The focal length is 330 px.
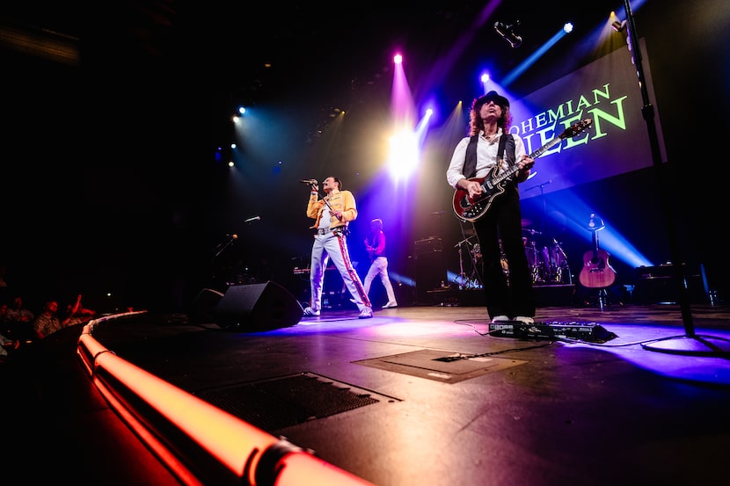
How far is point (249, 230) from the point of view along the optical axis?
12.4 meters

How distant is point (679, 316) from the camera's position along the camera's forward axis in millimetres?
3383

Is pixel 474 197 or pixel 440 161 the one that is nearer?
pixel 474 197

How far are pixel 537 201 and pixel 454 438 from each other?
8.44m

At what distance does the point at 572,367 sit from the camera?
1.51 metres

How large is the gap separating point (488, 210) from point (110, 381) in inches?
118

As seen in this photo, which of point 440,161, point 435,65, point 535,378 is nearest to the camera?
point 535,378

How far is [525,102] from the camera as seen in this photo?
785cm

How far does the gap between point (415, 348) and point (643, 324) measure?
2191mm

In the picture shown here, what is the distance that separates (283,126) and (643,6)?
8408 millimetres

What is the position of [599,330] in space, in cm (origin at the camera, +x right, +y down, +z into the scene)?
(151, 56, 214)

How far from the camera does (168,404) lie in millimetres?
932

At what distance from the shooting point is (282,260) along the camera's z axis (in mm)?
12000

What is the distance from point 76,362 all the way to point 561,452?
9.24ft

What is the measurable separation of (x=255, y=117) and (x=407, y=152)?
469 centimetres

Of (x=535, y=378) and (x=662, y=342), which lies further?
(x=662, y=342)

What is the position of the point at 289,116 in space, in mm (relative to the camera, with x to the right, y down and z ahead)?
(-2073, -3492, 9148)

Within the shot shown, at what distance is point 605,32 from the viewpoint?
6.54 m

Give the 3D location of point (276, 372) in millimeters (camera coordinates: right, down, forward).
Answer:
(-454, 664, 1703)

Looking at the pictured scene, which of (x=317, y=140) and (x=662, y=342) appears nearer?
(x=662, y=342)

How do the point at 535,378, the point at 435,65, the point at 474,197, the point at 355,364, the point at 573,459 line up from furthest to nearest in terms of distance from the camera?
the point at 435,65 → the point at 474,197 → the point at 355,364 → the point at 535,378 → the point at 573,459

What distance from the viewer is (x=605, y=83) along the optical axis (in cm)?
640

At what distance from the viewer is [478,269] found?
830cm
